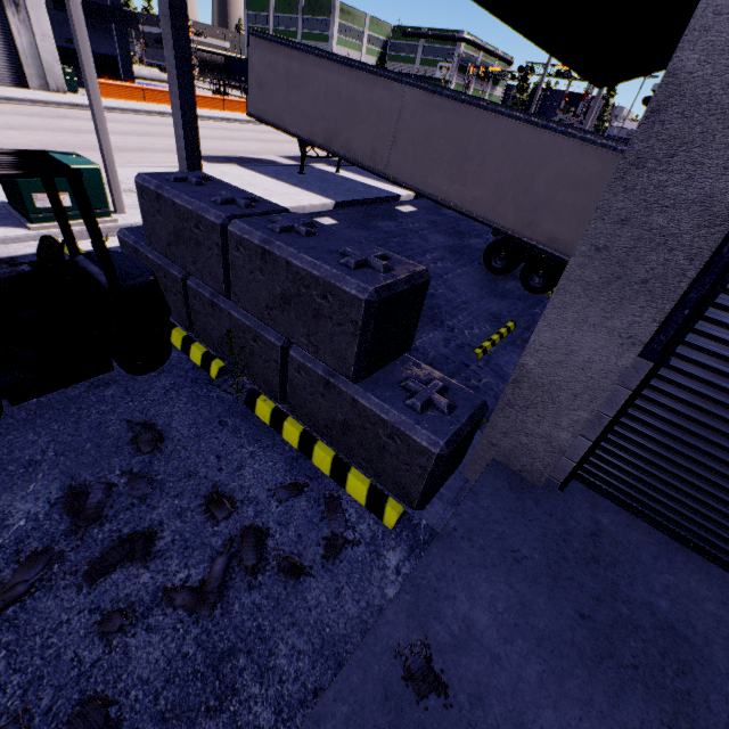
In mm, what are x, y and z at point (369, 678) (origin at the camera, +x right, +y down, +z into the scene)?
(30, 1845, 2143)

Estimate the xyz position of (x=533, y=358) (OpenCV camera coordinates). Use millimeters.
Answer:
(1421, -53, 3062)

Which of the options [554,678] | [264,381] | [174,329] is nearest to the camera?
[554,678]

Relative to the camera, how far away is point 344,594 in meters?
2.83

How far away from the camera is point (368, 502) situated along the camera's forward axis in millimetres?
3430

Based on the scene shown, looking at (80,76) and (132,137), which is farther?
(80,76)

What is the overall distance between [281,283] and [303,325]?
453 millimetres

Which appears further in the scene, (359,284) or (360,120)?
(360,120)

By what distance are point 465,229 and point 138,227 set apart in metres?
12.2

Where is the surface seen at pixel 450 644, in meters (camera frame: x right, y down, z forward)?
(0.55, 1.80, 2.35)

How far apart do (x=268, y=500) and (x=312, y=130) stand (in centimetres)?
1441

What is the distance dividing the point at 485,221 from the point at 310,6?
3139 inches

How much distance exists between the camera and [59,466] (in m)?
3.30

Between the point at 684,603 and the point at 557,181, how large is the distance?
968cm

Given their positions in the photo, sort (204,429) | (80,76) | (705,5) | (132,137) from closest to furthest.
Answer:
(705,5) < (204,429) < (132,137) < (80,76)

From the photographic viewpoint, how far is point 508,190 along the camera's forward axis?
1025cm

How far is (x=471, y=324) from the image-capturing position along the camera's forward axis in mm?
8625

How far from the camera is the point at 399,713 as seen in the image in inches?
80.3

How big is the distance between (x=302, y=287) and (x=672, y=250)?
107 inches

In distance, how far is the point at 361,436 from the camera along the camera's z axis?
12.0 ft

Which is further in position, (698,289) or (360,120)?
(360,120)

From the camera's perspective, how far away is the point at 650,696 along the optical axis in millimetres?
2289

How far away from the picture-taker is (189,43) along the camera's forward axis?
15.9ft
